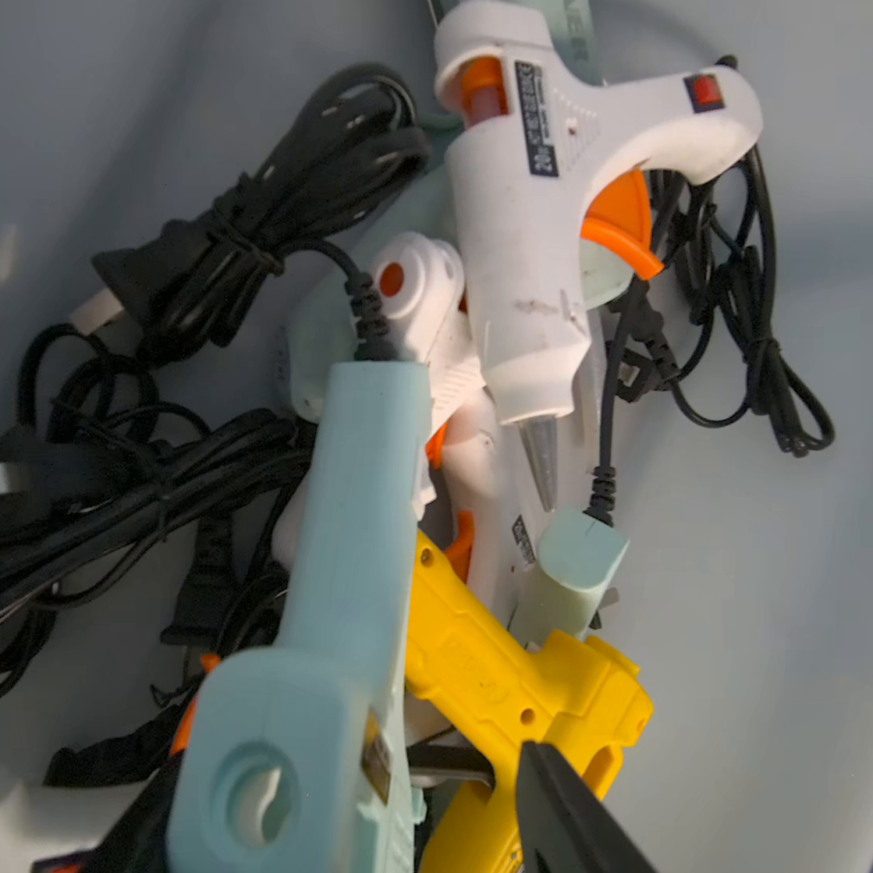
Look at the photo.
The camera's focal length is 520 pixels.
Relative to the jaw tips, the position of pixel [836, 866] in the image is lower.
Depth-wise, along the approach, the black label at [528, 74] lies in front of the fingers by 10 centimetres.
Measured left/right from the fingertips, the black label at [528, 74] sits 4 centimetres to the right.
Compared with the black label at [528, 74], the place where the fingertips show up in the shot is lower.
